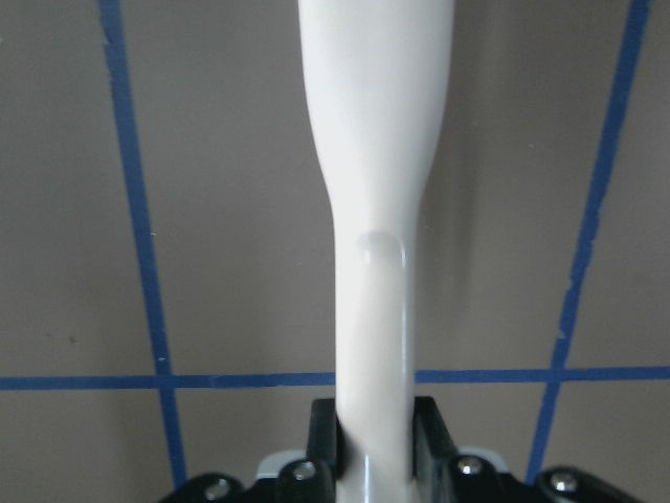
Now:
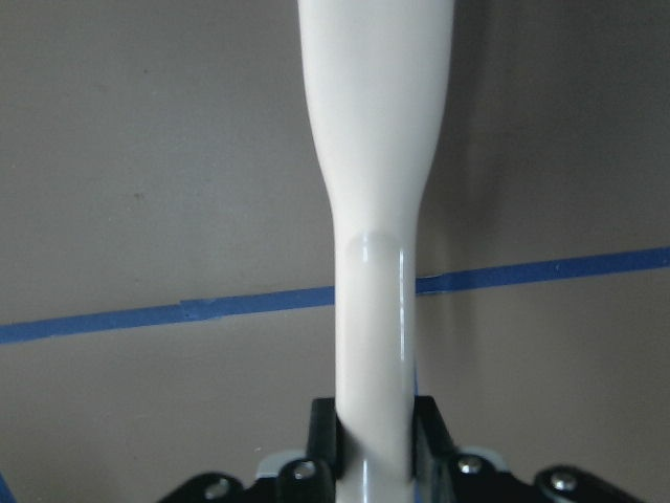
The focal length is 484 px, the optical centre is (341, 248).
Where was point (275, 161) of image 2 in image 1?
[499, 282]
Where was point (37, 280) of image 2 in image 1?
[286, 345]
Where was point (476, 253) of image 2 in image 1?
[621, 357]
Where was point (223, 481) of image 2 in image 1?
on the gripper
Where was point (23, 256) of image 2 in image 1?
[282, 327]
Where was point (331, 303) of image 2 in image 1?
[507, 382]
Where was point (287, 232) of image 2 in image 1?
[491, 330]
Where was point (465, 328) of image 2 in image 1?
[598, 408]
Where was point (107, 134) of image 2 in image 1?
hidden
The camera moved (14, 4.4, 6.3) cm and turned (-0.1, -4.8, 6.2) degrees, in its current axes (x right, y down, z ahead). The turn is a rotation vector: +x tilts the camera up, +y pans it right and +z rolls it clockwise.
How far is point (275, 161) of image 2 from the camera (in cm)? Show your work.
Match in image 1: (499, 282)
Lens distortion: small
Corrected for the turn = (499, 282) rotated by (0.1, 4.8, -6.2) degrees = (548, 262)
Disparity in x = 548 − 275 = 273 px
Pixels from centre = 548 − 341 = 207 px
Depth = (focal length × move right − pixels from centre × move ahead) / disparity = (484 × 14 − 207 × 6.3) / 273 = (6776 − 1304.1) / 273 = 5471.9 / 273 = 20.0 cm
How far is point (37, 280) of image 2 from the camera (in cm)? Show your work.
Match in image 1: (286, 345)
Lens distortion: small
Corrected for the turn = (286, 345) rotated by (0.1, 4.8, -6.2) degrees = (337, 347)
Disparity in x = 337 − 37 = 300 px
Pixels from centre = 337 − 341 = -4 px
Depth = (focal length × move right − pixels from centre × move ahead) / disparity = (484 × 14 − (-4) × 6.3) / 300 = (6776 − (-25.2)) / 300 = 6801.2 / 300 = 22.7 cm
